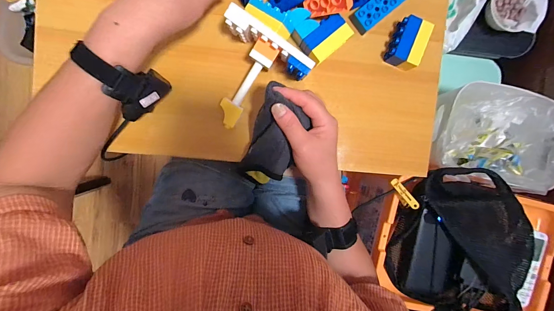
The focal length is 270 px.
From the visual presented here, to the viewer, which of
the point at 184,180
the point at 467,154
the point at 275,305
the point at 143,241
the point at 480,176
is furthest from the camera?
the point at 467,154

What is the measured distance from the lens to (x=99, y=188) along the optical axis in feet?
2.915

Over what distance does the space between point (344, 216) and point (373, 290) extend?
0.355ft

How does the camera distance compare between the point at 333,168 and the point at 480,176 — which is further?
the point at 480,176

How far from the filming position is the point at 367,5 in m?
0.391

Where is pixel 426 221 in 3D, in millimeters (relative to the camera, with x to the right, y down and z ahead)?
(261, 115, 472)

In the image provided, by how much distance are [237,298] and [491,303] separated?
1.547ft

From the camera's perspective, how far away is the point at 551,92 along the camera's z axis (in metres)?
0.648

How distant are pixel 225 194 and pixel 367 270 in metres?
0.254

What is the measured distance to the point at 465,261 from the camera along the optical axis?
1.515 feet

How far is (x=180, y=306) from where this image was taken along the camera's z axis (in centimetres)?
22.8

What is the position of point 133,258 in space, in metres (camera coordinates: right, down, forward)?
(-0.150, 0.107, 0.278)

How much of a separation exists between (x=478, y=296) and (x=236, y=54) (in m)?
0.575

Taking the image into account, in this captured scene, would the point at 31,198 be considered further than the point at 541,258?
No

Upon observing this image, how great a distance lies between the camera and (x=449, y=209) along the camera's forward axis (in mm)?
454

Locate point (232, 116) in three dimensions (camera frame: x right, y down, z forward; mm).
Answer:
(-62, -54, 373)

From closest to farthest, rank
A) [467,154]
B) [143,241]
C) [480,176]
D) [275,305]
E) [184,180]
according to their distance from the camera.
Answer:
1. [275,305]
2. [143,241]
3. [184,180]
4. [480,176]
5. [467,154]

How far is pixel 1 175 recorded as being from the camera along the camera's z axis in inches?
10.43

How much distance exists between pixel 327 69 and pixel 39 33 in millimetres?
418

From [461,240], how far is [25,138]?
0.621 meters

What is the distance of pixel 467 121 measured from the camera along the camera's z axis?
1.562 ft

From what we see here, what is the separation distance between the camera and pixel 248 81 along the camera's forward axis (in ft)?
1.244

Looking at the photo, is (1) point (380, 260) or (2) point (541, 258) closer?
(1) point (380, 260)
